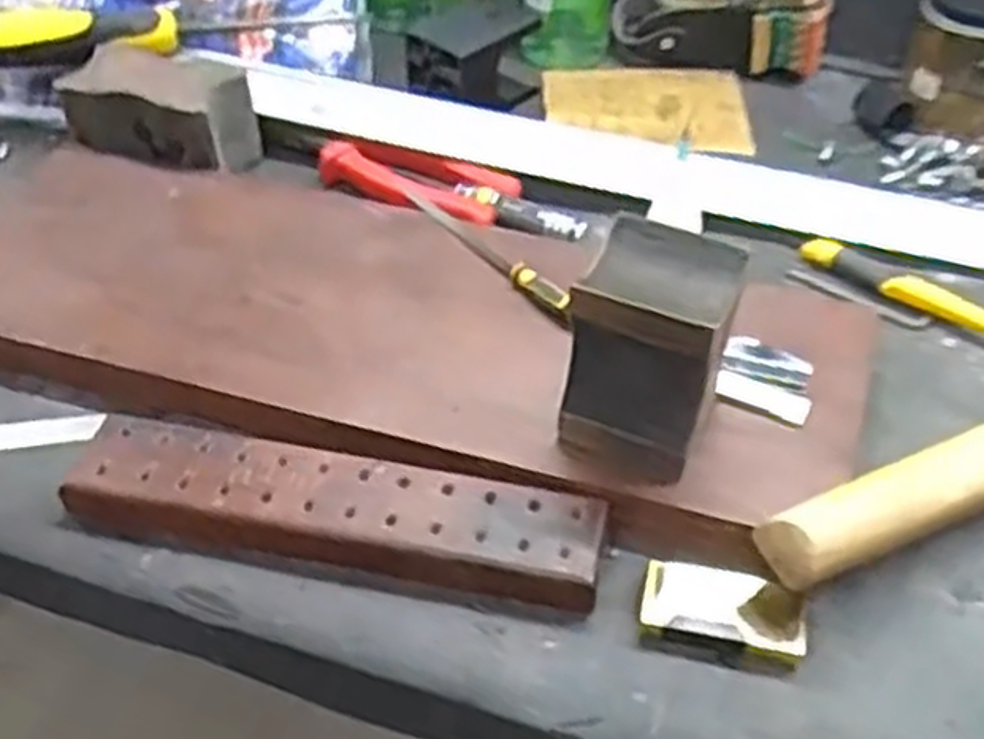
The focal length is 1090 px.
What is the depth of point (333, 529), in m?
0.49
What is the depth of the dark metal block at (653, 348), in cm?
48.7
